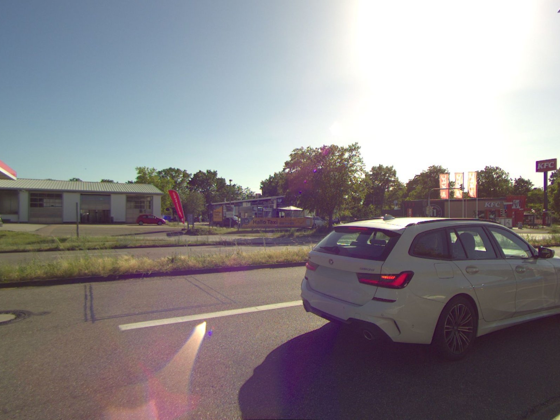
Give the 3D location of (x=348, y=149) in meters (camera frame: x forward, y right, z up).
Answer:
(33.91, 6.79, 5.73)

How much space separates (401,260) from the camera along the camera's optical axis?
11.2 feet

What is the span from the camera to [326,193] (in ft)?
100

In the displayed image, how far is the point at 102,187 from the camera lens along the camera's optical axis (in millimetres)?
51707

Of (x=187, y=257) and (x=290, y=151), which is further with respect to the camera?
(x=290, y=151)

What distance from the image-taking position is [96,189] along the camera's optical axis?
166ft

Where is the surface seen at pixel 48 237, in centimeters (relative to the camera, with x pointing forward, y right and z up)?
(2124, -1418, -164)

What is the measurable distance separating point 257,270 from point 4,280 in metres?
5.23

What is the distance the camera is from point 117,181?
60083 millimetres

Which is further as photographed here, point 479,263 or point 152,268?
point 152,268

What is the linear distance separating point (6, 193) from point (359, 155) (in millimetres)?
45464

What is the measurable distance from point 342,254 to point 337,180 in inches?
1186

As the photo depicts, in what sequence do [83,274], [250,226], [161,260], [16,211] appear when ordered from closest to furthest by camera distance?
[83,274]
[161,260]
[250,226]
[16,211]

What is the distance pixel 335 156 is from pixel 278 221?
916 centimetres

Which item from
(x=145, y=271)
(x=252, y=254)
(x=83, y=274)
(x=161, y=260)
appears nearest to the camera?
(x=83, y=274)

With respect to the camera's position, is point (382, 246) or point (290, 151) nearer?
point (382, 246)

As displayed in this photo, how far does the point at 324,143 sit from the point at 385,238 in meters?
30.5

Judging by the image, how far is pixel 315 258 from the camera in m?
4.05

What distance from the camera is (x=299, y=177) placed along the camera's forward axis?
3057cm

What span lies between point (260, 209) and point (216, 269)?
3318 centimetres

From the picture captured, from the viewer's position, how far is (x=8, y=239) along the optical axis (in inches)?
795

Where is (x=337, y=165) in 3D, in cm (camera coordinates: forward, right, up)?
(3115, 523, 387)

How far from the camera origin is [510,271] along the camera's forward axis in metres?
4.12
